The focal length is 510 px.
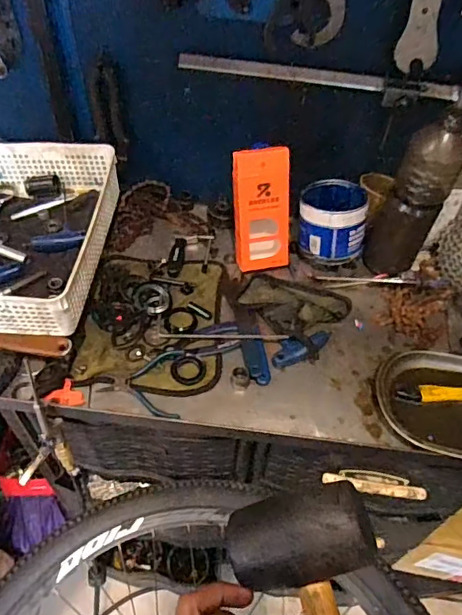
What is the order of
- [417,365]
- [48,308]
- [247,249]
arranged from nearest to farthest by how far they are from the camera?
[48,308], [417,365], [247,249]

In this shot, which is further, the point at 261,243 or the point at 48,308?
the point at 261,243

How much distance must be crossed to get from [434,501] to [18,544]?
3.149 feet

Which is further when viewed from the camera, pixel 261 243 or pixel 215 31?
pixel 261 243

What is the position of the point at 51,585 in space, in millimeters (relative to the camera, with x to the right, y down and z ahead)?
(-258, 399, 712)

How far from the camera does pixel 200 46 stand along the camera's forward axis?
670mm

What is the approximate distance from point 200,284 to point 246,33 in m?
0.34

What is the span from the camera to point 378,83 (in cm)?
67.6

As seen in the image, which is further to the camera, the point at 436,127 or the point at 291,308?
the point at 291,308

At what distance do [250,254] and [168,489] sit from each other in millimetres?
387

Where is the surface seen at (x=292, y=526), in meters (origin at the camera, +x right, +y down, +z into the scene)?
(0.047, 0.170, 0.392)

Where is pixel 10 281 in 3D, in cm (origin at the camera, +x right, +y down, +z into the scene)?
(-30.8, -3.6, 70.4)

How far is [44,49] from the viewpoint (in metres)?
0.71

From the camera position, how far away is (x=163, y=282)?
0.77 m

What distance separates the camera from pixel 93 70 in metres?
0.72

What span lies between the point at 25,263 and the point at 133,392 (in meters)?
0.25

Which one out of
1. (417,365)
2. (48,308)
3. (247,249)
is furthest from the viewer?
(247,249)

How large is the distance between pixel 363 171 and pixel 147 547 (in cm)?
96.7

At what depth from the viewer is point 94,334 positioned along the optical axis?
0.71 metres

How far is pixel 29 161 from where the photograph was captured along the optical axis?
0.83 meters

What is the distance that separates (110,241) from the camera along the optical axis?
824mm

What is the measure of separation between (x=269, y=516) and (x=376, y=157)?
21.51 inches

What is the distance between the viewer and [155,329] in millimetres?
730
